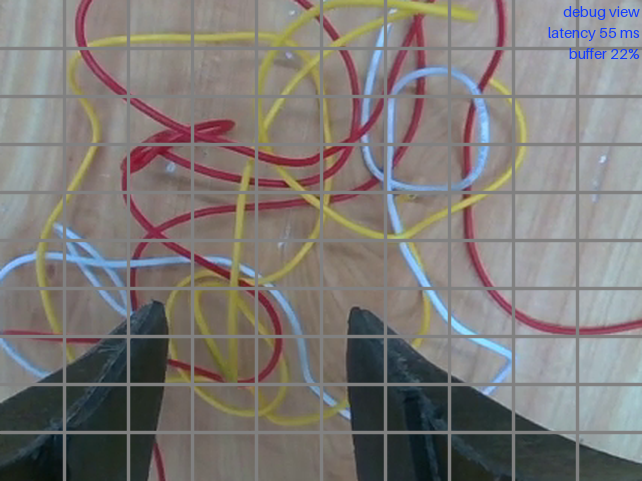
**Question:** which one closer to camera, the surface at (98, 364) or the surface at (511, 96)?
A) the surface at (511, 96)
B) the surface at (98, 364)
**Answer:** B

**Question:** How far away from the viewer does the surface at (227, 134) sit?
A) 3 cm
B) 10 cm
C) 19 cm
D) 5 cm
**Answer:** C

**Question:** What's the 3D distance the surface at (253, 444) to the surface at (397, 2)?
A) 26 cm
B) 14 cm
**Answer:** B

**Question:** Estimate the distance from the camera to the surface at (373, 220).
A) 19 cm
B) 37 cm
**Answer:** A

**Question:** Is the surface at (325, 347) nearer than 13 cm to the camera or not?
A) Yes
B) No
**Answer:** B

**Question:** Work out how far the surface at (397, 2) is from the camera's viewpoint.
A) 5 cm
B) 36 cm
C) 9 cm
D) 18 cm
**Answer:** D

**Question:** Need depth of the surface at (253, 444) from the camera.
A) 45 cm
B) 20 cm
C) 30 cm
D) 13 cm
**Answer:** B

